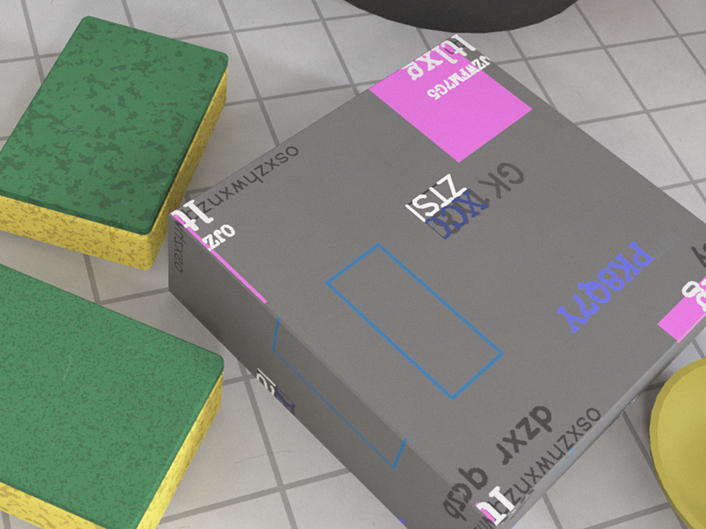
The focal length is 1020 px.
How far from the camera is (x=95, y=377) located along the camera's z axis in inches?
13.70

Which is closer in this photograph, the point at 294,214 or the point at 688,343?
the point at 294,214

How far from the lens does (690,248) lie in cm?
39.7

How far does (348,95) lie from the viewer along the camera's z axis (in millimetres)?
492

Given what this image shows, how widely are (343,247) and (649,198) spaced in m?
0.129

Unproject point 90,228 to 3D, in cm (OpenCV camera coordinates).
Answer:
(-10.3, -1.4, 40.1)

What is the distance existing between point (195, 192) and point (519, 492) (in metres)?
0.199

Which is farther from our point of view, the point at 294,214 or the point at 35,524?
the point at 294,214

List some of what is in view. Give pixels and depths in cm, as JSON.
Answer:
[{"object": "sponge", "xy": [111, 142], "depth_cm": 41.4}]

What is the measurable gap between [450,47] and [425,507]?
7.99 inches

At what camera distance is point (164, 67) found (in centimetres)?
44.3

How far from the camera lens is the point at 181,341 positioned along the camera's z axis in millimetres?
361

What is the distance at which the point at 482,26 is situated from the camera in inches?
20.76

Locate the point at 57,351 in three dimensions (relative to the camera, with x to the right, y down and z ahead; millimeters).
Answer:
(-102, 30, 352)

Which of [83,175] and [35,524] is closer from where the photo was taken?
[35,524]

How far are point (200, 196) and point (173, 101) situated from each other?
7.2 centimetres

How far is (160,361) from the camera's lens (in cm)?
35.5

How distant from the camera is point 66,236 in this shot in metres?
0.409
